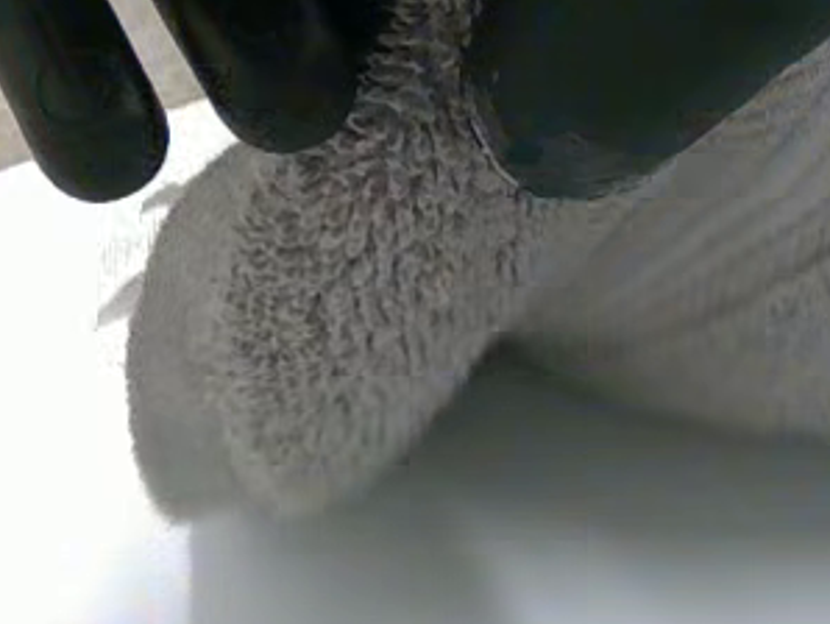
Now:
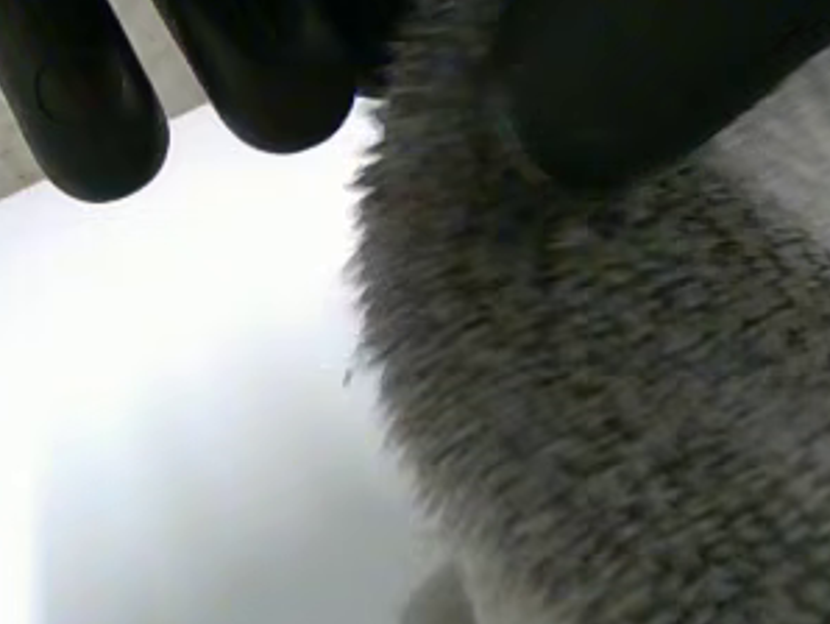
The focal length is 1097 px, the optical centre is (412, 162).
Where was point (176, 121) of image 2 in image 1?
[177, 114]
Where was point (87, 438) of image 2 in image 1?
[63, 354]
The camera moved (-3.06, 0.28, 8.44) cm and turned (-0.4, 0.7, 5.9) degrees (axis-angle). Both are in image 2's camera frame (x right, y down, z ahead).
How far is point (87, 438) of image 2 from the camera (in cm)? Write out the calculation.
Match in image 1: (63, 354)
Lens distortion: small
With the camera's turn undone = (63, 354) rotated by (0.4, -0.7, -5.9) degrees = (70, 382)
Parallax in y = 382 - 438 = -56 px
Pixels from centre = 382 - 162 = 220 px
Depth = (focal length * move down - pixels from centre * move ahead) / parallax = (1097 * 0.28 - 220 * 8.44) / (-56) = (307.16 - 1856.8) / (-56) = -1549.64 / (-56) = 27.7 cm
